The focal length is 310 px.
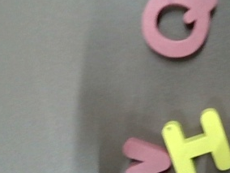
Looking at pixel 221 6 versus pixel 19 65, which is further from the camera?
pixel 19 65

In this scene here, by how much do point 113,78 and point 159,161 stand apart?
0.160ft

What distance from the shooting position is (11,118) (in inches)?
7.11

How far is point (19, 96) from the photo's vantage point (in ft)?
0.584

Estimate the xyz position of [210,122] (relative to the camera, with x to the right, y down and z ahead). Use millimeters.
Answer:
(47, 18, 151)

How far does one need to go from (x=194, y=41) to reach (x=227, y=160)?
6.2 cm

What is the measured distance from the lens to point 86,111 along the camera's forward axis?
0.561 feet

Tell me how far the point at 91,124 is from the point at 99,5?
0.062 meters

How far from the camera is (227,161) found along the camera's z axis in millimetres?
152

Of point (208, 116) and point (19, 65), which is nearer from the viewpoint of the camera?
point (208, 116)

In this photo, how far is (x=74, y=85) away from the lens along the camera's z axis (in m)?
0.171

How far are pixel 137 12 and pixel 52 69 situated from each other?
0.176 feet

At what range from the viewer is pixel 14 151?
0.599ft

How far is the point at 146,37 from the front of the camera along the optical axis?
153 millimetres

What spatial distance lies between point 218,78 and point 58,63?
8.4 centimetres

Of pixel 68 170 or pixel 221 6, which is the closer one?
pixel 221 6

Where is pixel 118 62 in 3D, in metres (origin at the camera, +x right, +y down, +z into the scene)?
(0.002, -0.012, 0.165)

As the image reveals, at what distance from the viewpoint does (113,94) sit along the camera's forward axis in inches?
6.58

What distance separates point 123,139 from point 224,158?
54 mm

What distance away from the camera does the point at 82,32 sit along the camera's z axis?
167 mm

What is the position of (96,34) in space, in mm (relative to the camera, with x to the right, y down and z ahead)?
(-9, -26, 165)
